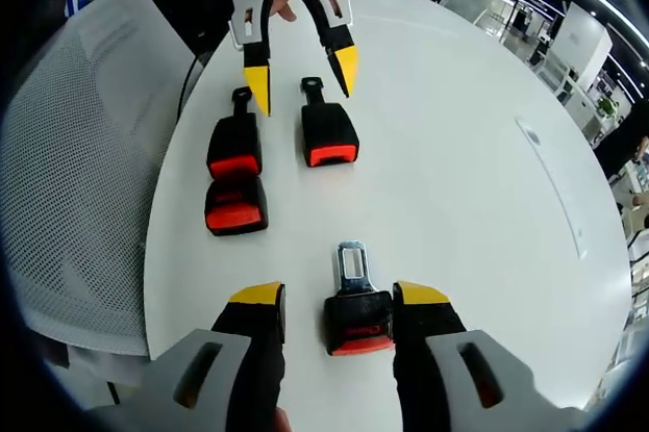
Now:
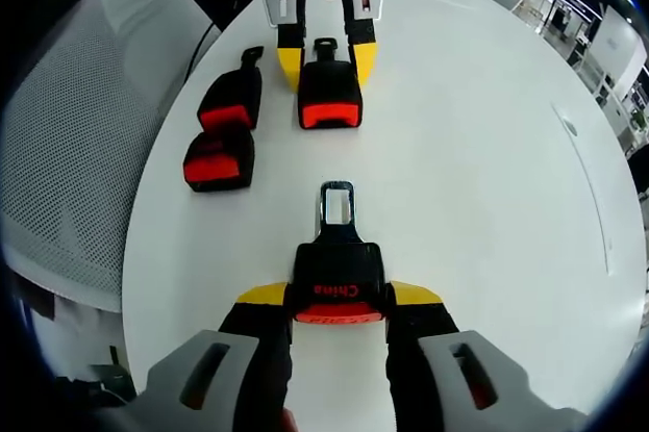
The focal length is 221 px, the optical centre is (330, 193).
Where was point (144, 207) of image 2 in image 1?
[160, 255]
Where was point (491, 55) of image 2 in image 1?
[458, 71]
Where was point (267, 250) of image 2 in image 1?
[295, 282]
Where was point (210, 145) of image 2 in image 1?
[228, 195]
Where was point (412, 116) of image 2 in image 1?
[396, 147]
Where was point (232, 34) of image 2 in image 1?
[215, 70]
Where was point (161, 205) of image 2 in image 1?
[180, 252]
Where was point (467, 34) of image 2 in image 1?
[435, 53]
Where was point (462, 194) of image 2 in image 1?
[445, 211]
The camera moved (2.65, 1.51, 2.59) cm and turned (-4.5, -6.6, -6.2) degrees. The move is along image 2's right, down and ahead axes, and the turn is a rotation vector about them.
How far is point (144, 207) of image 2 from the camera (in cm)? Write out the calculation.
Match in image 1: (160, 255)
Lens distortion: too large to triangulate
Estimated depth ≈ 14.7 cm
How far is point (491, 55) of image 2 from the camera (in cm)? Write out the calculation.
Match in image 1: (458, 71)
Lens distortion: too large to triangulate
Estimated depth ≈ 27.0 cm
